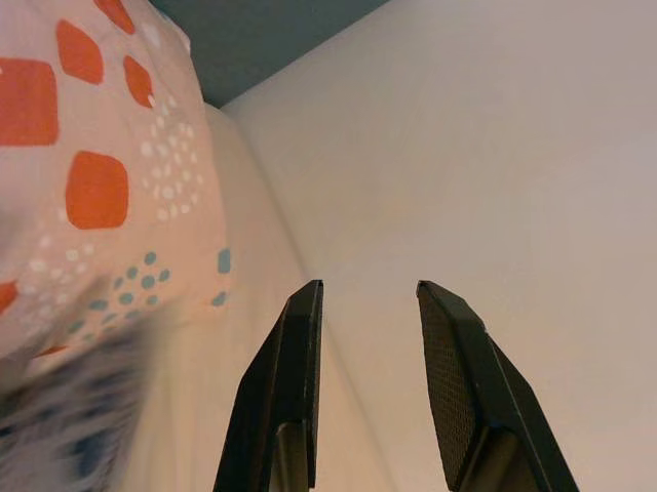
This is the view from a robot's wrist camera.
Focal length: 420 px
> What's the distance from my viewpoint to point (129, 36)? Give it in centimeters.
approximately 33.2cm
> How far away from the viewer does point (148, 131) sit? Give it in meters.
approximately 0.348m
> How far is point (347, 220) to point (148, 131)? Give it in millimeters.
approximately 509mm
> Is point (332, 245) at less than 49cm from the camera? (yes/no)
no
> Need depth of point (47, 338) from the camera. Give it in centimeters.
approximately 30.6cm
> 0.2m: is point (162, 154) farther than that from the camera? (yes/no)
yes
